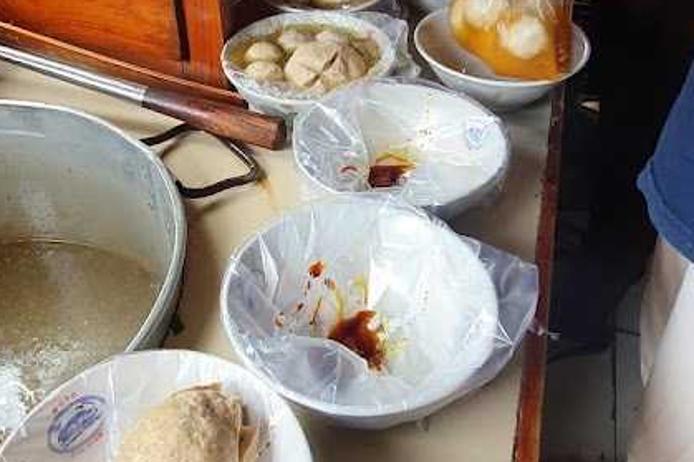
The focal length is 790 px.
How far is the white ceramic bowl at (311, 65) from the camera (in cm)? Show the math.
Edge pixels: (235, 92), (398, 21)
Physical size ~ 24.0 cm
Size in pixels = sqrt((398 - 235)**2 + (92 - 21)**2) = 178 px
Distance = focal length * physical size / size in pixels = 790 * 24.0 / 178 = 106.5 cm
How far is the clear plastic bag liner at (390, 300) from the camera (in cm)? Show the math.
Edge pixels: (221, 312), (535, 312)
Physical size ~ 30.1 cm
Size in pixels = 535 - 221 = 314 px
Distance = focal length * physical size / size in pixels = 790 * 30.1 / 314 = 75.7 cm
